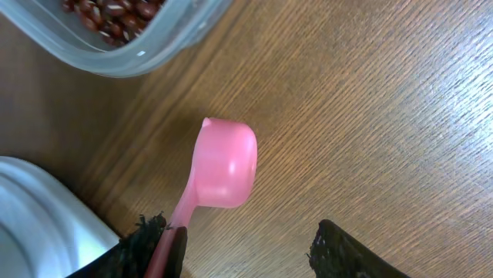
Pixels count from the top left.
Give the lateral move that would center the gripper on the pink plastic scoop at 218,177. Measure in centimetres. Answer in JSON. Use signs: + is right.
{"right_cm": -1.4}
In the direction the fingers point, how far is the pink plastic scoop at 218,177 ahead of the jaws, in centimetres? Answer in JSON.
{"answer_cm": 3.9}
